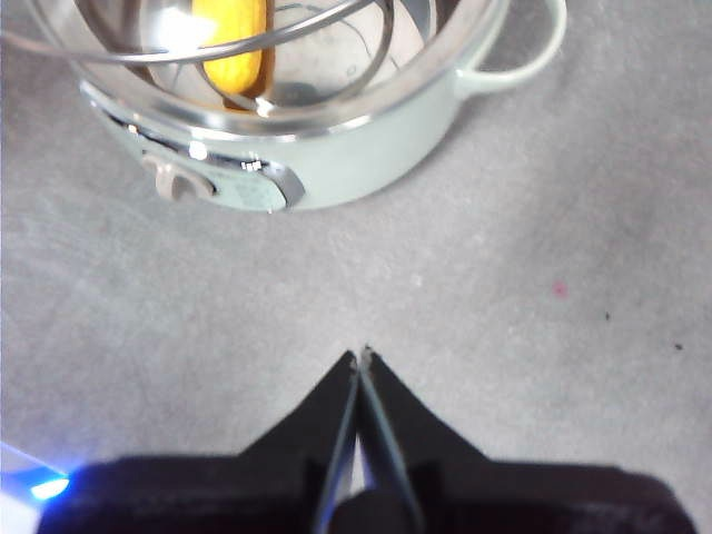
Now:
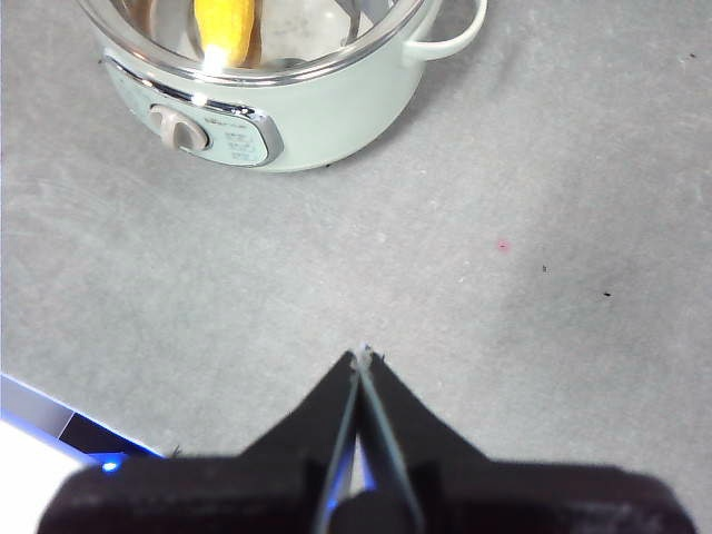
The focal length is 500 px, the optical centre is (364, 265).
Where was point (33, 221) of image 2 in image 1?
[19, 265]
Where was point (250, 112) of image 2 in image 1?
[265, 166]
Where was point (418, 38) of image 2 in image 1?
[476, 65]
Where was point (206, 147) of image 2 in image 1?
[212, 195]
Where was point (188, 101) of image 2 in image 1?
[188, 154]
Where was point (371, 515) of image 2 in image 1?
on the gripper
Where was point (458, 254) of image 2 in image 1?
[507, 300]
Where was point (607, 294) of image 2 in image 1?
[679, 346]
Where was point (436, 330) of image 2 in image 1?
[481, 391]
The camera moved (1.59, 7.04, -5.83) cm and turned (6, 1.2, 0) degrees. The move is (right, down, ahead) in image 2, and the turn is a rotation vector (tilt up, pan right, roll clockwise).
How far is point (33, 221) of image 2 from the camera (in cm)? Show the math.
In image 1: (19, 265)
Lens distortion: small
Without the rotation = (19, 265) rotated by (-6, -1.2, 0) degrees = (1, 318)
Disparity in y = 318 - 221 = 97 px
Pixels from centre = 318 - 265 = 53 px
Depth = (focal length · move down - pixels from centre · move ahead) / disparity = (500 · 7.04 - 53 · (-5.83)) / 97 = (3520 - (-308.99)) / 97 = 3828.99 / 97 = 39.5 cm
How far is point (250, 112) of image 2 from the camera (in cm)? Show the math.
In image 1: (265, 166)
Lens distortion: small
Without the rotation = (265, 166) rotated by (-6, -1.2, 0) degrees = (256, 219)
Disparity in y = 219 - 112 = 107 px
Pixels from centre = 219 - 265 = -46 px
Depth = (focal length · move down - pixels from centre · move ahead) / disparity = (500 · 7.04 - (-46) · (-5.83)) / 107 = (3520 - 268.18) / 107 = 3251.82 / 107 = 30.4 cm
